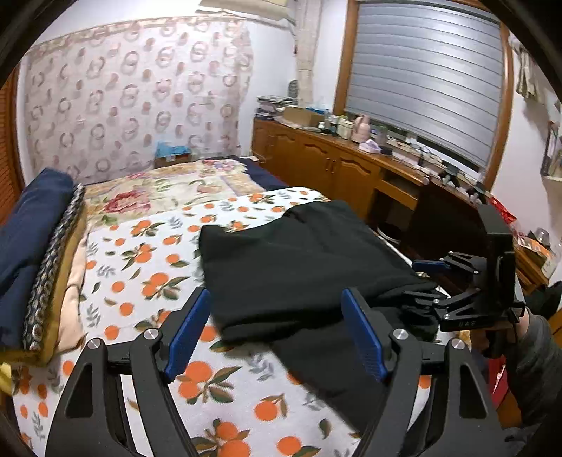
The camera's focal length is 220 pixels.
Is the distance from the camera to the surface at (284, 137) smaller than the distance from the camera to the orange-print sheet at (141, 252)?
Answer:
no
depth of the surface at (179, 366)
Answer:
Estimated at 7 cm.
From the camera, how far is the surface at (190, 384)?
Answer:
Close to 16 cm.
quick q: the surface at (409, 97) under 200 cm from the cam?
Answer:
yes
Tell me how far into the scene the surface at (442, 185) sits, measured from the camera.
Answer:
I'd say 66 cm.
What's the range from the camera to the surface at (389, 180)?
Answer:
Around 118 cm.
